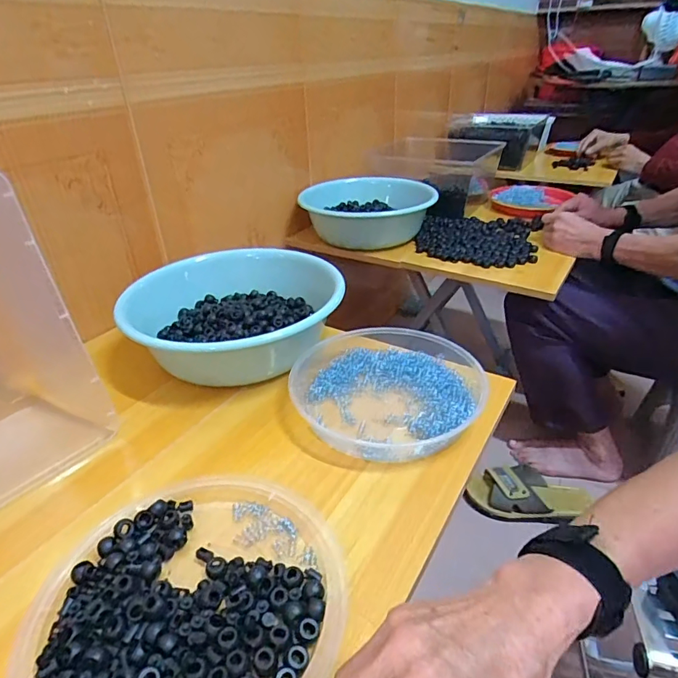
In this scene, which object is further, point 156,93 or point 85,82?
point 156,93

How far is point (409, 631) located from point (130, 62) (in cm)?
75.5

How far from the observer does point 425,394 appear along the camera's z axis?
22.48 inches

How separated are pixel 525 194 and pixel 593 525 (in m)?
1.062

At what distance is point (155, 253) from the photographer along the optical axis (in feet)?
2.569

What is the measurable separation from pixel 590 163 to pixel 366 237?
3.664 feet

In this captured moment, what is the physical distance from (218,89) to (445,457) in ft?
2.431

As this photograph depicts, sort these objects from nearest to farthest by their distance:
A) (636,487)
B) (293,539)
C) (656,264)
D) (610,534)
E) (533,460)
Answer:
(610,534) < (636,487) < (293,539) < (656,264) < (533,460)

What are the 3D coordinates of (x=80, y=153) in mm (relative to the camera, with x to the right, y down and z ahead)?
(-356, -255, 643)

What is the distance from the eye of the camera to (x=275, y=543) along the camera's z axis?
1.337 feet

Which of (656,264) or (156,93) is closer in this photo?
(156,93)

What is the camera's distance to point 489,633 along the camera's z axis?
0.237m

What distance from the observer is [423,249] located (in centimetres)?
97.8

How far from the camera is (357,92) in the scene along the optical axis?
1.074m

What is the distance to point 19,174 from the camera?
0.588m

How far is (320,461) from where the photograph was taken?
496 mm

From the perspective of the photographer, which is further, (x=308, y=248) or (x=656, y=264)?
(x=308, y=248)

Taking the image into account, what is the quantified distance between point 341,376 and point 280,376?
0.081 metres

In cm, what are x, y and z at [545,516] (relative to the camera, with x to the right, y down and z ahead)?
(43.1, 36.9, 97.5)

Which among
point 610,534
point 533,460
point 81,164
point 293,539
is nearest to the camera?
point 610,534

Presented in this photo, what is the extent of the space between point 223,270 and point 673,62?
81.37 inches

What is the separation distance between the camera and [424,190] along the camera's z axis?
1.054 m

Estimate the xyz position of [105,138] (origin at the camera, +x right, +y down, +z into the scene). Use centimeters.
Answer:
(-33.3, -28.4, 66.5)
